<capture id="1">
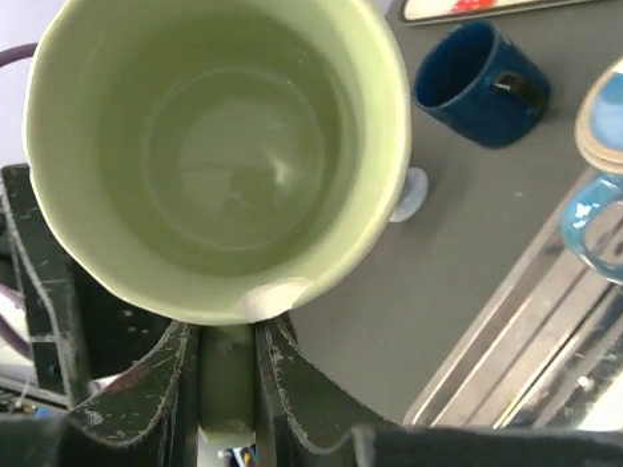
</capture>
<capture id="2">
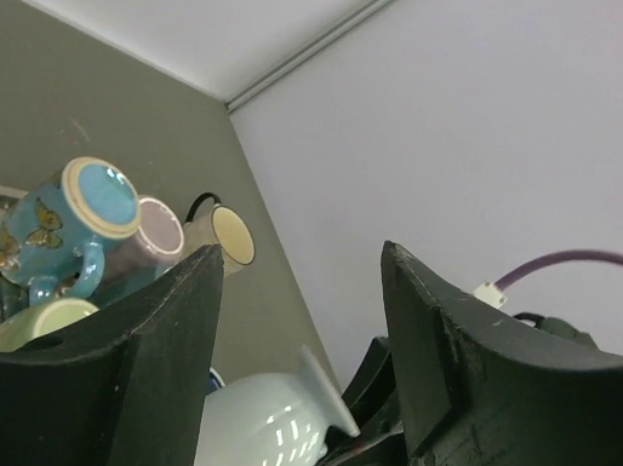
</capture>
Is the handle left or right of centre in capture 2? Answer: left
